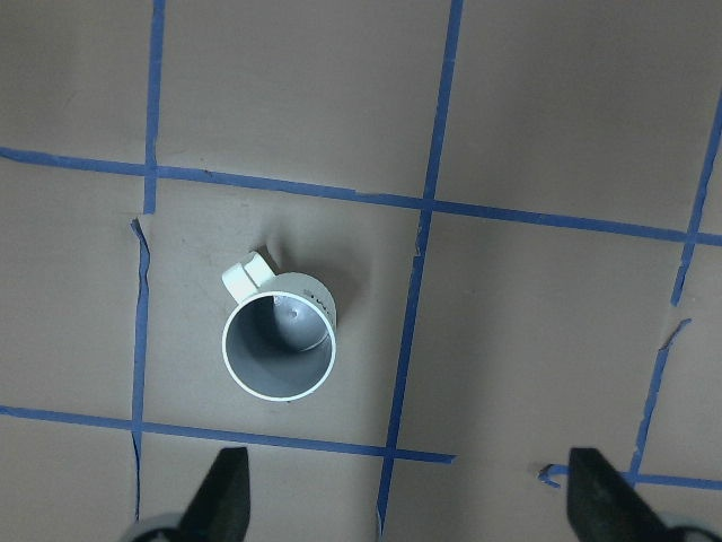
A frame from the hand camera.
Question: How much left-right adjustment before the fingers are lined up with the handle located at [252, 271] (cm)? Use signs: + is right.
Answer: -10.6

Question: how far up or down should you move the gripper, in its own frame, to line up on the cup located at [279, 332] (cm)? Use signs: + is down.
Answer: 3.3

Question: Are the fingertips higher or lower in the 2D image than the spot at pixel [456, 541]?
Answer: higher

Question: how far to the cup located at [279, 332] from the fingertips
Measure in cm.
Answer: 33.2

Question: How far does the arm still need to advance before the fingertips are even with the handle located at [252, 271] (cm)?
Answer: 27.4

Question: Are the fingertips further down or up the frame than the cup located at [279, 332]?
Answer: down

